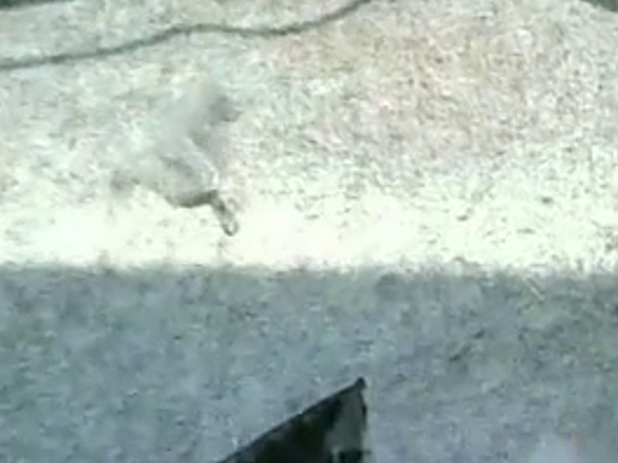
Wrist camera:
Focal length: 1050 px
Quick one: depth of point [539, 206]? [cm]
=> 30.4cm
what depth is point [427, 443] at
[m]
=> 0.294m
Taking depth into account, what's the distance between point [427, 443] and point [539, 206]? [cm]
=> 7.6cm
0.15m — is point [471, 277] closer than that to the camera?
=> no
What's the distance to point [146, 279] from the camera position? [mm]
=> 315mm
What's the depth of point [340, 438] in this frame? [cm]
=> 12.7cm
